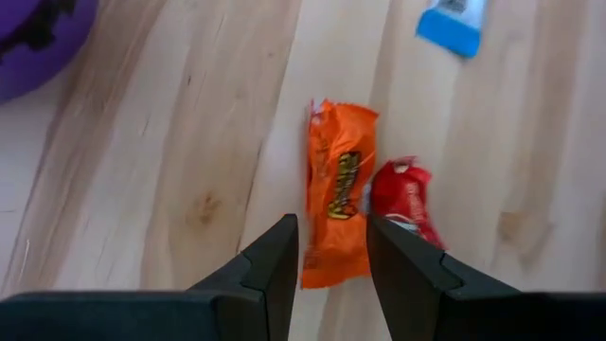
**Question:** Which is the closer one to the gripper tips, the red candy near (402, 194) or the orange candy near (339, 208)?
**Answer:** the orange candy

